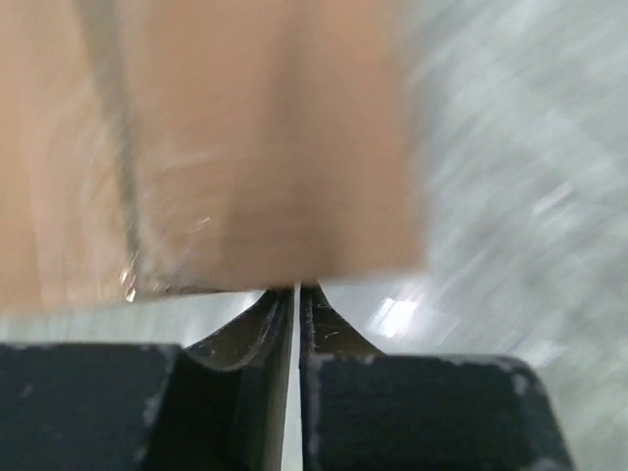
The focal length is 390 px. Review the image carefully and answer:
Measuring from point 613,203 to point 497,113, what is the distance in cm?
8.4

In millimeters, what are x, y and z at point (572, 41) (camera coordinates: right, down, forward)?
(143, -108, 209)

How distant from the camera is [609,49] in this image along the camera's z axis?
0.687 feet

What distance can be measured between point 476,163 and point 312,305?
0.151 m

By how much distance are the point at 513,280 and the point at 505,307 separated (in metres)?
0.016

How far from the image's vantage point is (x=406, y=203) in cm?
21.1

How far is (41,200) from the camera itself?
0.207 meters

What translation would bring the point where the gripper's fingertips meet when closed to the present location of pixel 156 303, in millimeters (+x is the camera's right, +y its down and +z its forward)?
(-82, 19, 67)

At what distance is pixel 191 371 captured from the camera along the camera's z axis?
41 millimetres

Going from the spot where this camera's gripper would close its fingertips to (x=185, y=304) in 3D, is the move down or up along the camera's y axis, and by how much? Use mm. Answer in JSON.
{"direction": "down", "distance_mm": 20}

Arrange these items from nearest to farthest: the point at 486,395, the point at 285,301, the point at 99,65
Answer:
the point at 486,395, the point at 285,301, the point at 99,65

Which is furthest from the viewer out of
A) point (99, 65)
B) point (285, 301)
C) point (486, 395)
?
point (99, 65)

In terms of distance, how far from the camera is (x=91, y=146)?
0.672ft

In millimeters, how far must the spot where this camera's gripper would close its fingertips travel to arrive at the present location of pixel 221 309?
85

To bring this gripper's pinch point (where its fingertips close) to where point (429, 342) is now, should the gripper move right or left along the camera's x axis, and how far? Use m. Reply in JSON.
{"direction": "right", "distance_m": 0.072}

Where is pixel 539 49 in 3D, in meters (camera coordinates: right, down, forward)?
(0.125, -0.104, 0.209)

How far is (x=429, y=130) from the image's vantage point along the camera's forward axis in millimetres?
211

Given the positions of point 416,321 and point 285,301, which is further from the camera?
point 416,321

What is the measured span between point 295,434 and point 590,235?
0.203 meters

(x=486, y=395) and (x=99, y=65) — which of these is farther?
(x=99, y=65)

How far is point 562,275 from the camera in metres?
0.217

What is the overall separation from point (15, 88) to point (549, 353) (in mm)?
329

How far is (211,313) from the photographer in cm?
21.7

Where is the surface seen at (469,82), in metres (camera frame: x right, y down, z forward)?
(0.086, -0.085, 0.210)

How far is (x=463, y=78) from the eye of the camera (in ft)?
0.688

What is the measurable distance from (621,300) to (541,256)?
0.178 feet
